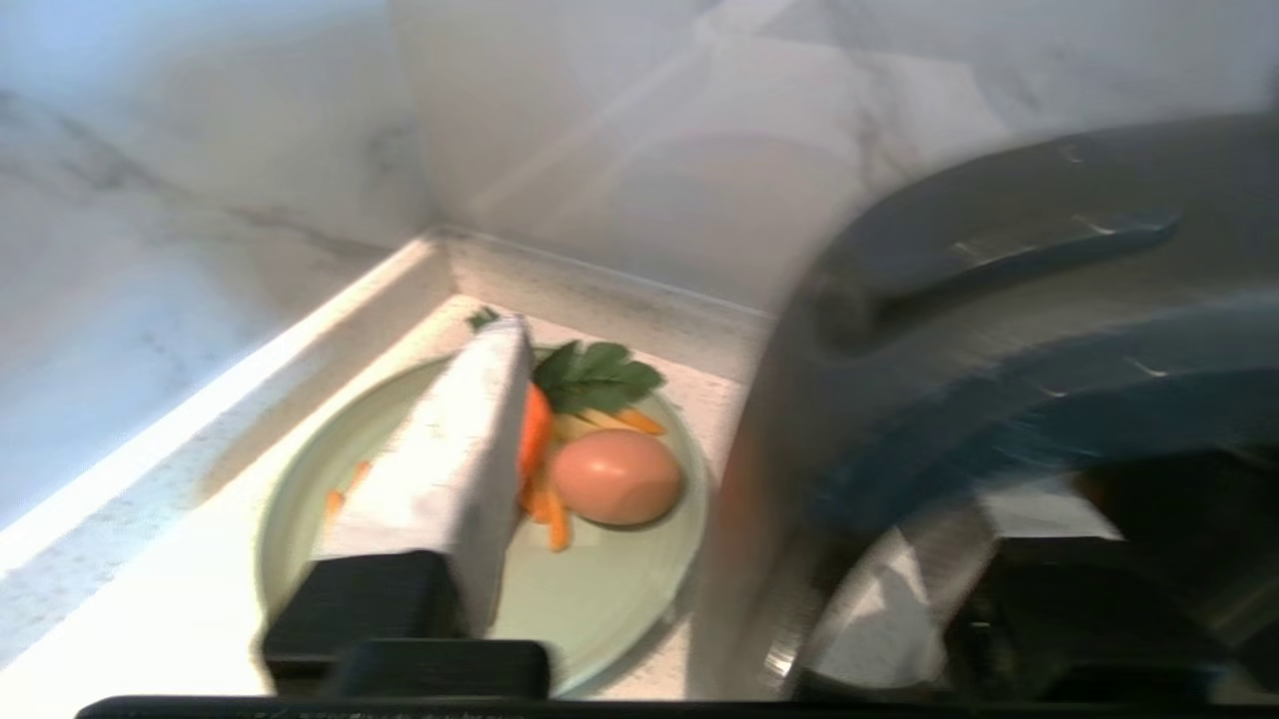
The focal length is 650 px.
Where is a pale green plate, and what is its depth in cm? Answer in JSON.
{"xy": [588, 595], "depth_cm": 28.6}
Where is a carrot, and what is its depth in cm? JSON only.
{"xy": [633, 412], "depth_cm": 34.6}
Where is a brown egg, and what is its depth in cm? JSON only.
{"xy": [615, 470], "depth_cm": 29.5}
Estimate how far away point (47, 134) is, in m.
0.243
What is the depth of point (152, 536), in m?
0.316
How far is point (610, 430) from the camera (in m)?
0.307
